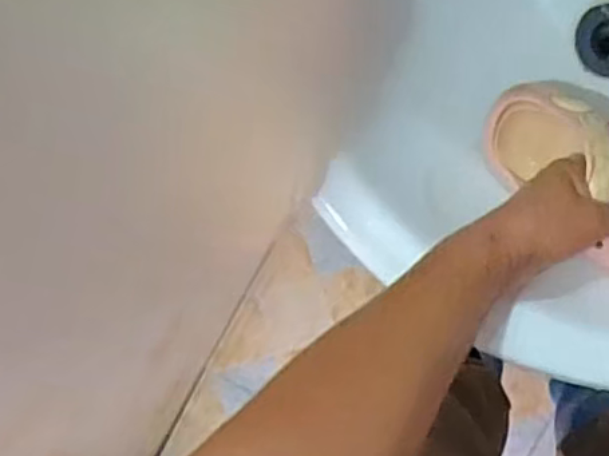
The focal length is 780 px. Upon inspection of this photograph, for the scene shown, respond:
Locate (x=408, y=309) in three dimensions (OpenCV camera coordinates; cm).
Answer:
(5.6, 4.2, 40.7)

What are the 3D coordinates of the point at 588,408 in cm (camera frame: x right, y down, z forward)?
(38.8, 24.9, 103.6)

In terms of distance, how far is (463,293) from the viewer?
0.427 metres

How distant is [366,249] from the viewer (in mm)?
518

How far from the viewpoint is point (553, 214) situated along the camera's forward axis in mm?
451

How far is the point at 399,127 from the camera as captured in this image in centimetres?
58.5

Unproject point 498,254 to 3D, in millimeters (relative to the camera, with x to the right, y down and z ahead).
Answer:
(114, 16, 445)

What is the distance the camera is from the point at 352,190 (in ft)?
1.704

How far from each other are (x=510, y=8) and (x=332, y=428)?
1.219 ft

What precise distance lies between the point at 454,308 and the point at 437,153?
0.669 ft

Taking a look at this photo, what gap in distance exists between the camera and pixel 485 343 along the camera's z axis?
1.656 feet

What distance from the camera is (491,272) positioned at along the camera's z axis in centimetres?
44.3

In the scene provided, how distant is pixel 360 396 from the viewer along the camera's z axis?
14.62 inches

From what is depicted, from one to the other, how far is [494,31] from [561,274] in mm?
208

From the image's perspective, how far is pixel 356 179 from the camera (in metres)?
0.522
